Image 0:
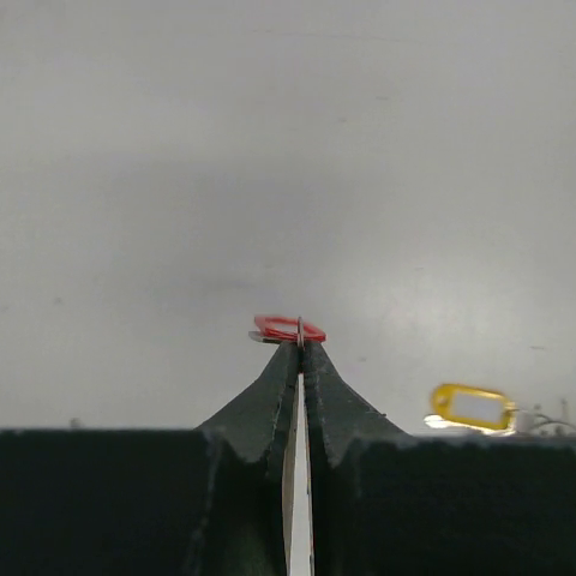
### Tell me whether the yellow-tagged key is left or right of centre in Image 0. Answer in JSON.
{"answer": "right"}

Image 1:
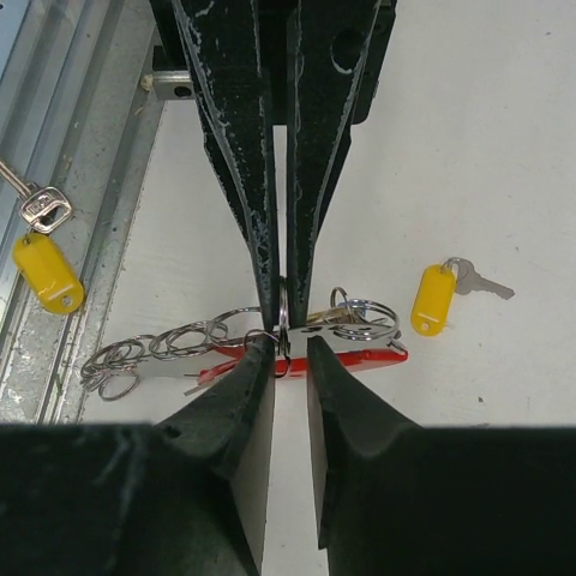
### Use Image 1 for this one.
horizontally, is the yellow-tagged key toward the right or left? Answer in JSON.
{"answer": "left"}

